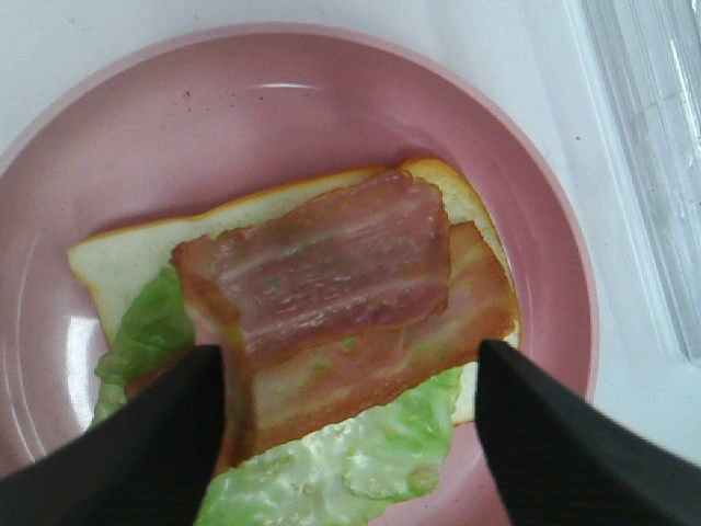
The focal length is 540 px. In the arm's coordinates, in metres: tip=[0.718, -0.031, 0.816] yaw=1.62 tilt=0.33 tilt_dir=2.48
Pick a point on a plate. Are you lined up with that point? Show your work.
Plate: at (208, 117)
Where the gripper would land: (311, 323)
Gap right in the picture ~ -0.031 m
Gap up in the picture ~ 0.064 m
Picture right, in the arm's axes = (cos(yaw), sin(yaw)) = (cos(1.62), sin(1.62)) = (-0.049, 0.999)
Picture up, in the arm's axes = (-sin(yaw), cos(yaw)) = (-0.999, -0.049)
Move = gap right * picture right + gap up * picture up = -0.031 * (-0.049, 0.999) + 0.064 * (-0.999, -0.049) = (-0.062, -0.034) m
Target = tip + move = (0.718, -0.031) + (-0.062, -0.034) = (0.656, -0.065) m
Distance to move = sqrt((-0.062)**2 + (-0.034)**2) = 0.071 m
Lined up (within 0.02 m)? 0.071 >= 0.02, so no
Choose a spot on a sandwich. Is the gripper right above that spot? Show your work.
Sandwich: at (348, 290)
Where the gripper would land: (311, 323)
Gap right in the picture ~ 0.012 m
Gap up in the picture ~ 0.010 m
Picture right, in the arm's axes = (cos(yaw), sin(yaw)) = (cos(1.62), sin(1.62)) = (-0.049, 0.999)
Picture up, in the arm's axes = (-sin(yaw), cos(yaw)) = (-0.999, -0.049)
Move = gap right * picture right + gap up * picture up = 0.012 * (-0.049, 0.999) + 0.010 * (-0.999, -0.049) = (-0.011, 0.011) m
Target = tip + move = (0.718, -0.031) + (-0.011, 0.011) = (0.707, -0.020) m
Distance to move = sqrt((-0.011)**2 + 0.011**2) = 0.016 m
Lined up (within 0.02 m)? 0.016 < 0.02, so yes
